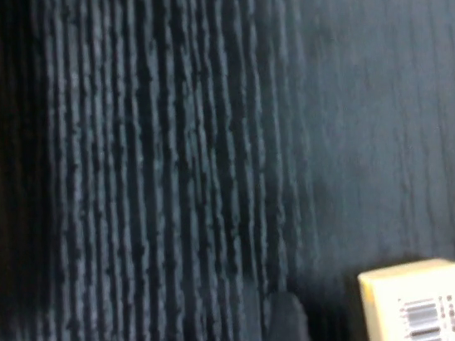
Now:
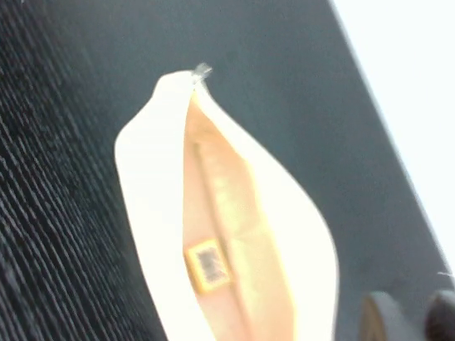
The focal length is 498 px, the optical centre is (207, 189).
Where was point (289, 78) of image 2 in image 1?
out of view
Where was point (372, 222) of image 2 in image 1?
out of view
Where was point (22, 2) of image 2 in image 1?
out of view
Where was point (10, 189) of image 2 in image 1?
out of view
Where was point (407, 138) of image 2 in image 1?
out of view
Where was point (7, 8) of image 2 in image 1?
out of view
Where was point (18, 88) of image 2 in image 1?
out of view
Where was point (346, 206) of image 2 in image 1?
out of view
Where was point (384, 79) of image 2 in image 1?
out of view
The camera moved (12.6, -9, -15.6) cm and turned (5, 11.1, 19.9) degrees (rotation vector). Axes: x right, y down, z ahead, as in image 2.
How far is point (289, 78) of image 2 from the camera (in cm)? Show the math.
In image 1: out of view, so can't triangulate
Estimated depth ≈ 36.2 cm
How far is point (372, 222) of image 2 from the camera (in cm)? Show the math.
In image 1: out of view, so can't triangulate
Estimated depth ≈ 38.2 cm
